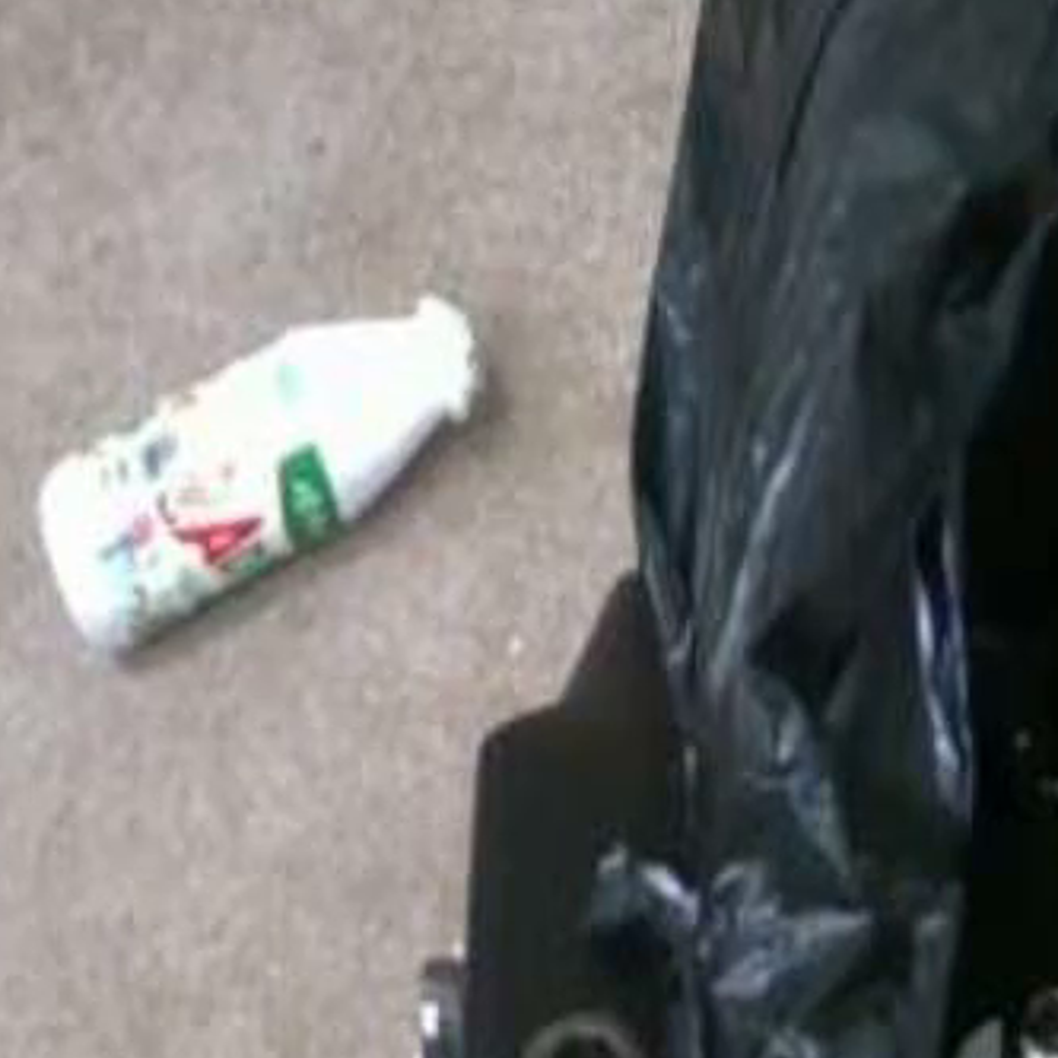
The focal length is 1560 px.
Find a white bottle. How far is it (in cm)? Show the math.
Position in the image: (246, 468)
Endpoints: (59, 573), (470, 346)
Apparent size = sqrt((470 - 59)^2 + (573 - 346)^2) = 470 px
Actual size: about 14.3 cm
Distance from the camera = focal length * actual size / apparent size = 1560 * 14.3 / 470 = 47.5 cm
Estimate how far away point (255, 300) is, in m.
0.587
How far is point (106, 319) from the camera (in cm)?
59.5
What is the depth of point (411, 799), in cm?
48.7
